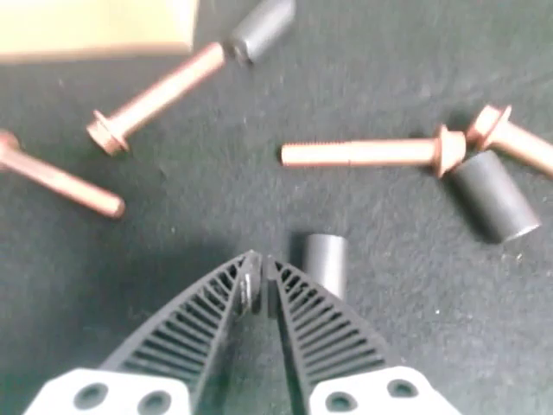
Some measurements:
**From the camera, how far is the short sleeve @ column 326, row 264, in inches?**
6.0 in

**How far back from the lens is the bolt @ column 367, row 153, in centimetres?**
17.4 cm

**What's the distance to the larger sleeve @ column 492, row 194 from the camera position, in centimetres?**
15.7 cm

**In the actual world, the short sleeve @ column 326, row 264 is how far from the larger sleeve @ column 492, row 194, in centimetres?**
7.3 cm

